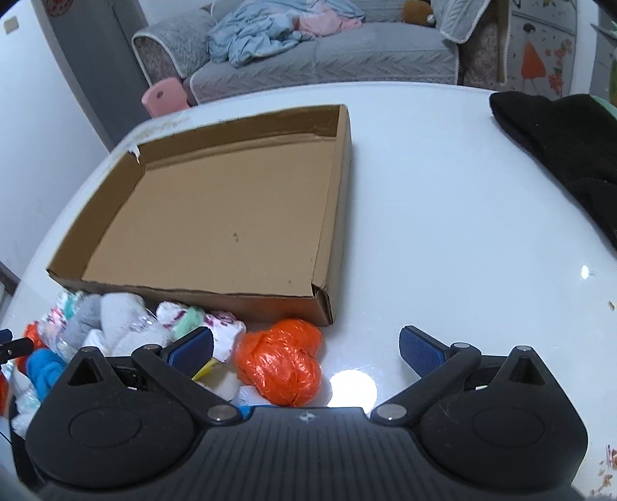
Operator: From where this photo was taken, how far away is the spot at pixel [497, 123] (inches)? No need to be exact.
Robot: around 11 inches
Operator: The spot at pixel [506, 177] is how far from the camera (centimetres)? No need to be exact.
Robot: around 23 centimetres
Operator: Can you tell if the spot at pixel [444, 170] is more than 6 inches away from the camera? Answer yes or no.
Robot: yes
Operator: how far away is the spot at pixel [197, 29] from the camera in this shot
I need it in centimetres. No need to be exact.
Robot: around 107 centimetres
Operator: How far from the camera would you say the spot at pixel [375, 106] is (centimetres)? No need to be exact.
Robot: around 36 centimetres
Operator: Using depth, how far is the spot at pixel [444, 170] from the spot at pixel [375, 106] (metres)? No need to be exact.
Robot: around 0.17 metres
